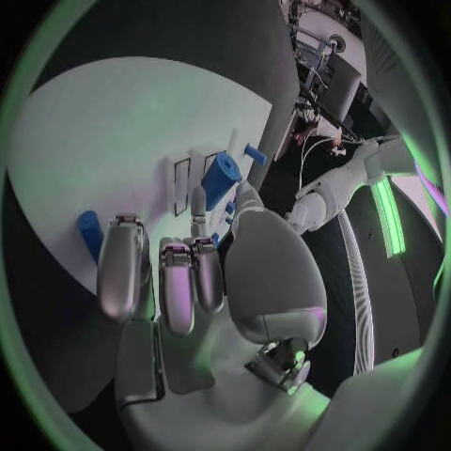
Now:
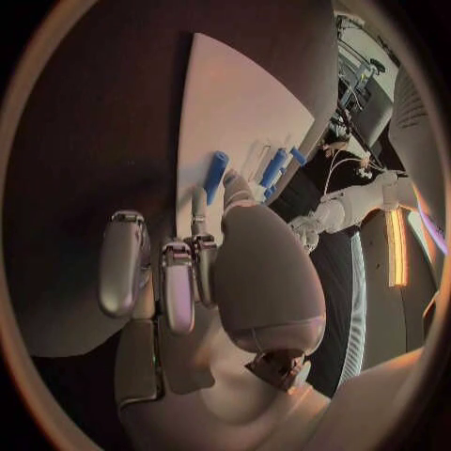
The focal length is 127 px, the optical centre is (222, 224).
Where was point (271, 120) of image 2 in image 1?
[180, 122]
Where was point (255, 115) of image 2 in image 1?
[135, 128]
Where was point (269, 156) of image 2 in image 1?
[195, 173]
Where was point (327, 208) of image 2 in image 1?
[304, 205]
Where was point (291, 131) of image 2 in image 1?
[236, 126]
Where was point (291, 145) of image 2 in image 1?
[243, 143]
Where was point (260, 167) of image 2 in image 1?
[188, 192]
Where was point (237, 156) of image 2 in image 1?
[136, 195]
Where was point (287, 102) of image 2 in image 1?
[207, 86]
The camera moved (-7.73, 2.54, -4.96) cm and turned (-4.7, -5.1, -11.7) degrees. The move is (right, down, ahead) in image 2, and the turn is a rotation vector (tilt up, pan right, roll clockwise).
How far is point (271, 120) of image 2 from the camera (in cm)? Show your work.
In image 1: (180, 122)
Lens distortion: too large to triangulate
Estimated depth: about 14.1 cm
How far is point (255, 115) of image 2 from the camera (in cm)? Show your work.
In image 1: (135, 128)
Lens distortion: too large to triangulate
Estimated depth: about 11.6 cm
